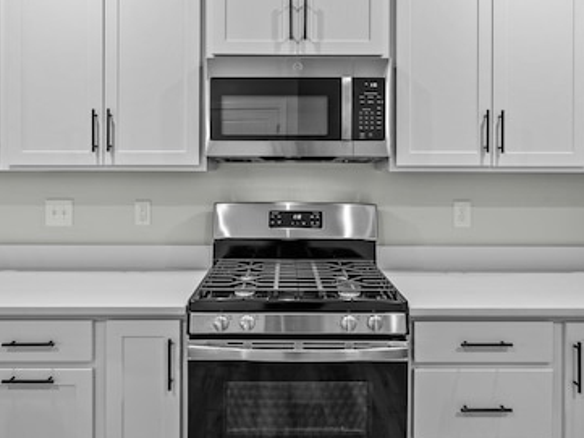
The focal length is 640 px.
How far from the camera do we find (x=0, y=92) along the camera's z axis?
2550 millimetres

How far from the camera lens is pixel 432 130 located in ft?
8.45

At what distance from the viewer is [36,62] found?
2.55 meters

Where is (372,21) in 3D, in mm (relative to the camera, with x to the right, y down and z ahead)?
(321, -784, 2508)

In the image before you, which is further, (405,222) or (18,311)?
(405,222)

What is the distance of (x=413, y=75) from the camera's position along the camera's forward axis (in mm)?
2560

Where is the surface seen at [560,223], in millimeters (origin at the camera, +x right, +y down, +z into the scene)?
(1233, 20, 2953)

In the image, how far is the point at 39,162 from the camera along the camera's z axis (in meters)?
2.57

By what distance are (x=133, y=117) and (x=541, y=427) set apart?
1889mm

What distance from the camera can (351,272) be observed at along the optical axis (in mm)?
2631

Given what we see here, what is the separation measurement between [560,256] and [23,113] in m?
2.40

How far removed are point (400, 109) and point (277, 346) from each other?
1073mm

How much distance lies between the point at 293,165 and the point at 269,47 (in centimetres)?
59

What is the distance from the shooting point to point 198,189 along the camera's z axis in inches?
115

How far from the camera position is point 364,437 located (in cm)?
219

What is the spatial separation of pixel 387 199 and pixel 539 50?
2.95 ft

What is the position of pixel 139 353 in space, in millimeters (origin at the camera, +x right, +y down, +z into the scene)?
(-518, 455, 2222)

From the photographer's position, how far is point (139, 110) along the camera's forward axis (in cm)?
256

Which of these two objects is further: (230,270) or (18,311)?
(230,270)

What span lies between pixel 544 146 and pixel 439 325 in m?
0.91

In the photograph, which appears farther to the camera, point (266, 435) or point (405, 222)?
point (405, 222)
